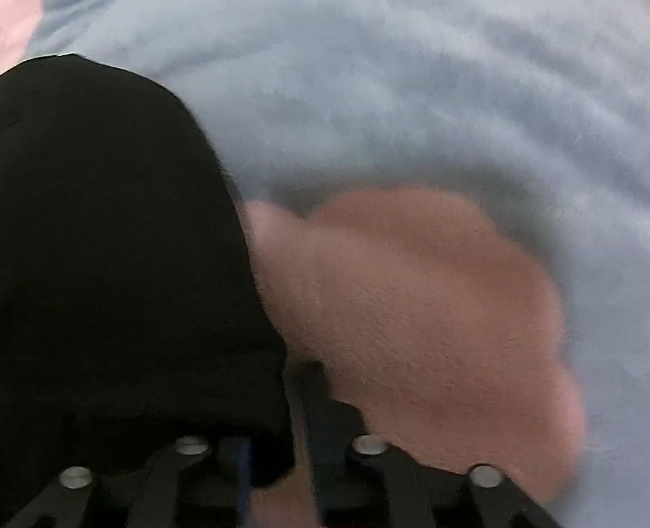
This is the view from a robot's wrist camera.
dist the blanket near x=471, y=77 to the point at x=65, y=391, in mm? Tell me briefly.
Approximately 174 mm.

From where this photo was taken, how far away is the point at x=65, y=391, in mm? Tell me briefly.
Approximately 82 mm.

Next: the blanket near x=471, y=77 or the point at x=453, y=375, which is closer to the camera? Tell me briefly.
The point at x=453, y=375 is closer to the camera.

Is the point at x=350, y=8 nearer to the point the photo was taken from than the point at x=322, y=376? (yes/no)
No.

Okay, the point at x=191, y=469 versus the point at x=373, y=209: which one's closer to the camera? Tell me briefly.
Pretty sure it's the point at x=191, y=469.

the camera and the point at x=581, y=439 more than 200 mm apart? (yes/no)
No.

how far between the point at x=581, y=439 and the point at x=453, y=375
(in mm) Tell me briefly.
Approximately 51 mm.

